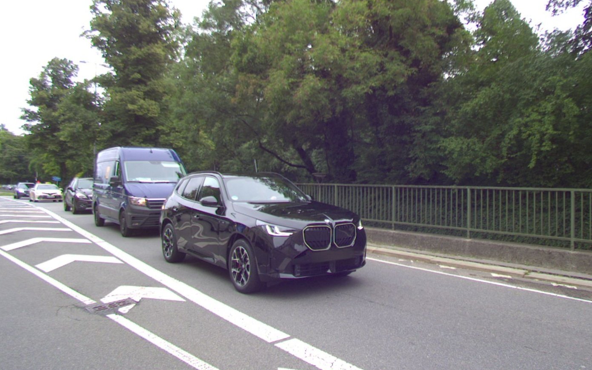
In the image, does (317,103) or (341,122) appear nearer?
(317,103)

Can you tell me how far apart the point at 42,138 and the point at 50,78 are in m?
7.44

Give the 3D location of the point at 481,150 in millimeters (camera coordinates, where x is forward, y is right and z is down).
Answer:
(13096, 5959, -1051)

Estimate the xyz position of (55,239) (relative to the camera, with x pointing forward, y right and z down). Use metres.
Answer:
(11.99, -6.35, 1.39)

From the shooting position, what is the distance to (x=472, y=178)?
46.3ft

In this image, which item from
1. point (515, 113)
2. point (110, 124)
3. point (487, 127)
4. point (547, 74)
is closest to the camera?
point (547, 74)

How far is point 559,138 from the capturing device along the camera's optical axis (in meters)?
11.8

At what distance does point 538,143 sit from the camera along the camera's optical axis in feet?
34.7

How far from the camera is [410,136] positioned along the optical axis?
50.9 feet

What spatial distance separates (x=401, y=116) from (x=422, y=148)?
1519 mm

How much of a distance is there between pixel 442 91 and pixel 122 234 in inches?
426

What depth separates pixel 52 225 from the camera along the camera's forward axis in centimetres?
1596

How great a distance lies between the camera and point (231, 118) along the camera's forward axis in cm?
2200

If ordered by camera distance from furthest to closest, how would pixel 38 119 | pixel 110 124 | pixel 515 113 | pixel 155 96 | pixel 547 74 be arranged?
pixel 38 119 → pixel 155 96 → pixel 110 124 → pixel 515 113 → pixel 547 74

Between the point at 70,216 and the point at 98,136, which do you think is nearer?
the point at 70,216

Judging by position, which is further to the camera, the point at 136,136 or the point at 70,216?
the point at 136,136

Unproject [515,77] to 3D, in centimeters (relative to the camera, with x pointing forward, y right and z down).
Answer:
(1150, 623, -296)

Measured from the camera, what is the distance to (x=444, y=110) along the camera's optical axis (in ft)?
47.0

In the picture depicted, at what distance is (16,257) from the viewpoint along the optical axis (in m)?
9.01

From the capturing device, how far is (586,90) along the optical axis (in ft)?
41.0

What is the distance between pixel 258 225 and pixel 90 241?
7392mm

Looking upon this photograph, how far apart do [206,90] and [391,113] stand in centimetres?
999

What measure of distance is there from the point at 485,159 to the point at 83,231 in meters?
12.8
